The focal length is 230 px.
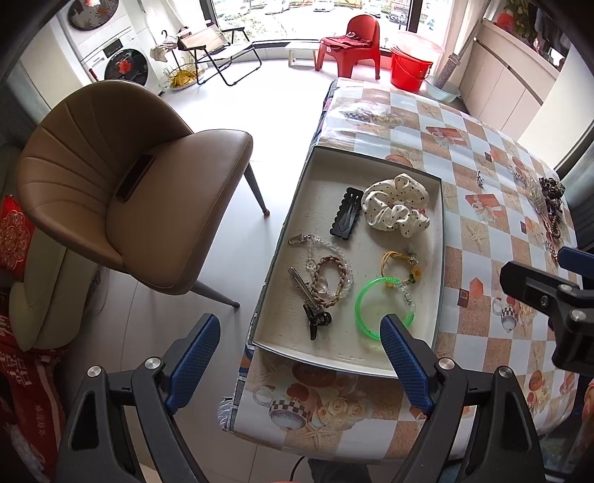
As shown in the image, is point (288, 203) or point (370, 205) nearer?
point (370, 205)

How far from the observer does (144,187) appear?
1.726 feet

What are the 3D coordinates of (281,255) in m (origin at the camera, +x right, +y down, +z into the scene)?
(-0.022, 0.002, 0.286)

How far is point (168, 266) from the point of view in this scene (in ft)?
1.449

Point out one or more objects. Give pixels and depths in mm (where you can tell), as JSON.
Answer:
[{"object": "yellow cord bracelet", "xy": [401, 266]}, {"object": "polka-dot scrunchie", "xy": [395, 208], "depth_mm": 280}, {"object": "black hair-clip card", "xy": [347, 217], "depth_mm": 306}, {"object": "red bucket", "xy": [410, 67]}, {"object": "braided bracelet", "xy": [332, 282]}, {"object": "shallow white tray", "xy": [441, 230], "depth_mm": 275}]

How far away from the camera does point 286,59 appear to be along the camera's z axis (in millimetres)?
1535

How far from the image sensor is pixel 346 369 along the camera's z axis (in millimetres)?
235

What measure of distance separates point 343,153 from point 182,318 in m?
0.882

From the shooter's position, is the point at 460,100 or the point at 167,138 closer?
the point at 167,138

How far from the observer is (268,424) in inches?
8.75

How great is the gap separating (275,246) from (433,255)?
71.3 centimetres

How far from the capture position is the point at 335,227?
0.301 m

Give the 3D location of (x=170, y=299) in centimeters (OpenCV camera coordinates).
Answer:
(-56.6, 19.9, 88.2)

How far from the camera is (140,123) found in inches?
19.48

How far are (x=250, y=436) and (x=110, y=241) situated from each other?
0.609m

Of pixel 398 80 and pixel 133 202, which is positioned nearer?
pixel 133 202

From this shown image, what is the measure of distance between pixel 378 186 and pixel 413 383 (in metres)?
0.275

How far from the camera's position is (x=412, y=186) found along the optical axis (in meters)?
0.264
